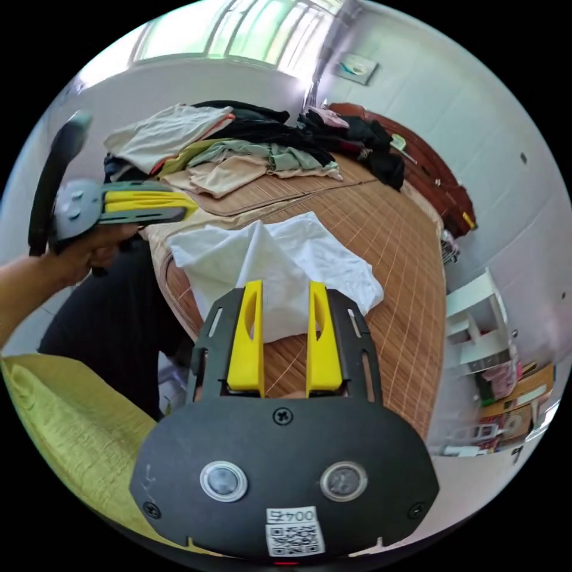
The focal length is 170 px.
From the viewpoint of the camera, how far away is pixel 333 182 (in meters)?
0.824

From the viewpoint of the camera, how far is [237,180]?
0.545 m

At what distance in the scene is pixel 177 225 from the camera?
33.9 cm

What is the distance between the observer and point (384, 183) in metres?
1.301

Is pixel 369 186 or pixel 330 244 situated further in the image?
pixel 369 186

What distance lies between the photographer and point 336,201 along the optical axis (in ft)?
2.350

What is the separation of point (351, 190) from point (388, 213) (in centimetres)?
30.2

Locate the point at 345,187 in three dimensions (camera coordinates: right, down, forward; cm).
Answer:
(34.2, -61.2, 84.9)

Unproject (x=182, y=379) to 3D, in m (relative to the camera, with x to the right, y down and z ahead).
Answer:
(-0.493, 0.410, 0.618)

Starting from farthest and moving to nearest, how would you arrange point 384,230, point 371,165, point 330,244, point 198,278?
point 371,165 > point 384,230 > point 330,244 > point 198,278

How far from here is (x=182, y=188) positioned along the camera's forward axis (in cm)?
43.8

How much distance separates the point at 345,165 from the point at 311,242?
1.177 m

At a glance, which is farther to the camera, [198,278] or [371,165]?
[371,165]

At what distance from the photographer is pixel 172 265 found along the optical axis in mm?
306

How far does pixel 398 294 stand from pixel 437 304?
35.4 centimetres

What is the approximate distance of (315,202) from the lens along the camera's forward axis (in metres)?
0.642

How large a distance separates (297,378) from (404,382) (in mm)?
373

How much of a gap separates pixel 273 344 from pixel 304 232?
1.029 ft

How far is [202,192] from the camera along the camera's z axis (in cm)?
46.8

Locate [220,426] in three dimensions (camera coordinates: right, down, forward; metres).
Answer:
(-0.022, 0.044, 0.041)

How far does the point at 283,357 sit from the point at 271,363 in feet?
0.088

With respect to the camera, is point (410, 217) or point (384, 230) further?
point (410, 217)

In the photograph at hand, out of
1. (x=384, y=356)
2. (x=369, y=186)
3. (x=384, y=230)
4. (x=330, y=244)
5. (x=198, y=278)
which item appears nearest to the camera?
(x=198, y=278)
